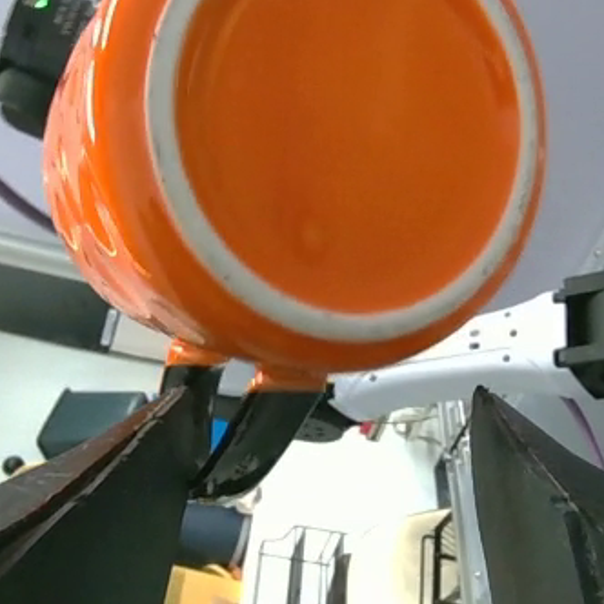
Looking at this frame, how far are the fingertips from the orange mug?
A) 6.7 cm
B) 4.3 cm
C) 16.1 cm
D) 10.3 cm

A

